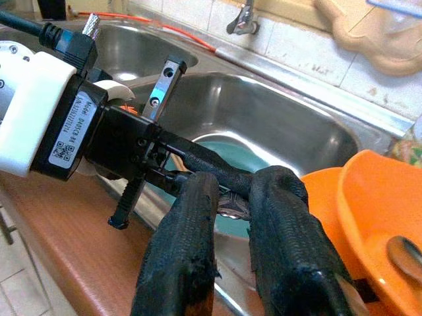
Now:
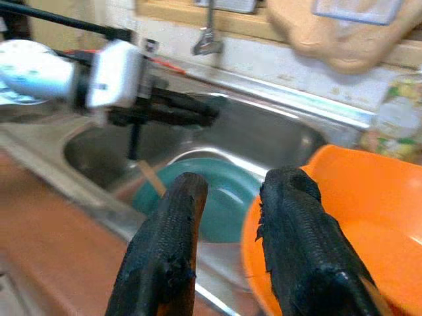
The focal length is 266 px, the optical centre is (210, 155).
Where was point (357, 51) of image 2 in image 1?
[407, 50]
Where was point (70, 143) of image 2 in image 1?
hidden
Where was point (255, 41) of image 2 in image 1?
[294, 26]
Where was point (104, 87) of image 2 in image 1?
moved
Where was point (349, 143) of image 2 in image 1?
[380, 149]
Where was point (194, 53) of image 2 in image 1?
[228, 32]
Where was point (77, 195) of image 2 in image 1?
hidden
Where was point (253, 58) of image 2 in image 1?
[289, 44]
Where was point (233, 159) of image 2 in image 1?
[254, 149]
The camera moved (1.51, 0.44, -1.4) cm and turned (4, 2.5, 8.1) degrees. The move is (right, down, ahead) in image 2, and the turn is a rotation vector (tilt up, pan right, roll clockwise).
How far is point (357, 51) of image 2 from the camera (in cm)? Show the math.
Same point in image 1: (407, 50)
Lens distortion: small
Without the rotation = (407, 50) rotated by (-4, -2.5, -8.1) degrees = (370, 49)
Shift in x = 370 - 357 = 13 px
Pixels from centre = 370 - 210 = 160 px
Depth = (focal length × move right - pixels from centre × move ahead) / shift = (266 × 1.51 - 160 × (-1.4)) / 13 = (401.66 - (-224)) / 13 = 625.66 / 13 = 48.1 cm
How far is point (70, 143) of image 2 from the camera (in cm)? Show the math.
Same point in image 1: hidden, so can't triangulate
Depth by eye ≈ 40.2 cm
